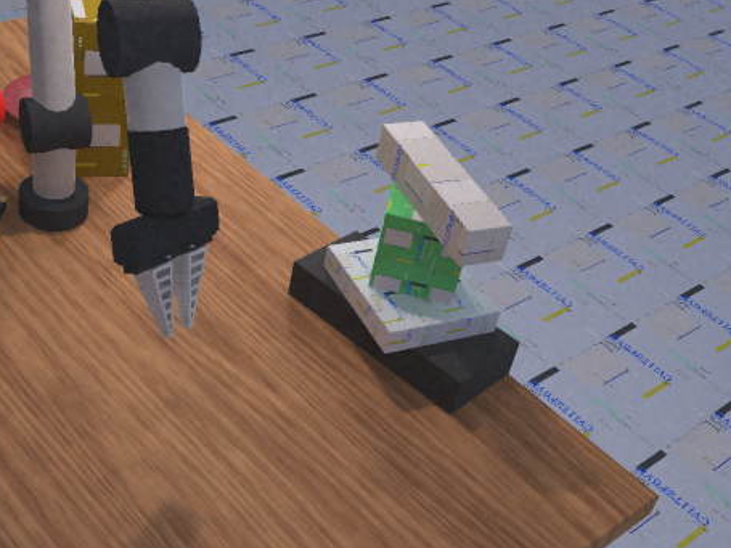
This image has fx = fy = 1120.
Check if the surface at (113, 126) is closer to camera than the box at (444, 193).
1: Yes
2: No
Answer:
2: No
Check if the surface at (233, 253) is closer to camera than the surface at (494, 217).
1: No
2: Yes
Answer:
1: No
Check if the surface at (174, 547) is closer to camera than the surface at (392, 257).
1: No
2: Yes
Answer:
2: Yes
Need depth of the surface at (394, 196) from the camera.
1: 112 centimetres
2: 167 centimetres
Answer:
1: 112 centimetres
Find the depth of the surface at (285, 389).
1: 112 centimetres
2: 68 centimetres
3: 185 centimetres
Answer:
1: 112 centimetres
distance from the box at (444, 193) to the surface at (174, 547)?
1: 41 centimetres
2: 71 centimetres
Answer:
1: 41 centimetres
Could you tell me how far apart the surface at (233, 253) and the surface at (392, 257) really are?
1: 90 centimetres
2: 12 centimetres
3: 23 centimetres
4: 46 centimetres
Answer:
3: 23 centimetres
